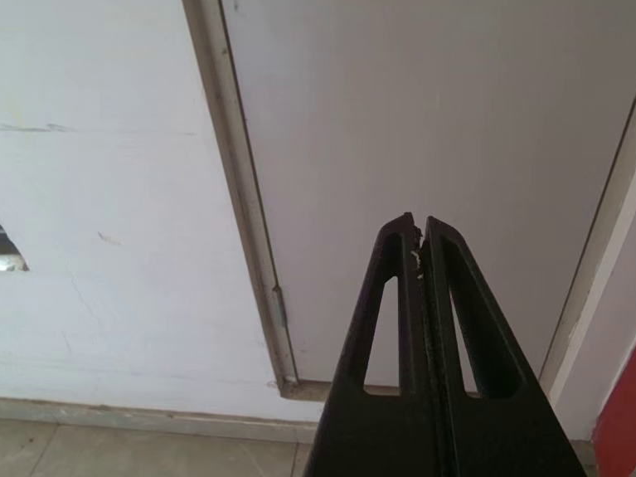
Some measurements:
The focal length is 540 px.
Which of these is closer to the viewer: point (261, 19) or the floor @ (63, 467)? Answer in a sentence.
I'd say point (261, 19).
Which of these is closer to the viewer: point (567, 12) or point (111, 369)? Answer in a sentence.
I'd say point (567, 12).
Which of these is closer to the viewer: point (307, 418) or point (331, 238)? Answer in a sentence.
I'd say point (331, 238).
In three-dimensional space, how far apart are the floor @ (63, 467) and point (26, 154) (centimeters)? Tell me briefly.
About 77.7cm apart.
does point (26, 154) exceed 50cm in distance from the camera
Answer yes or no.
Yes
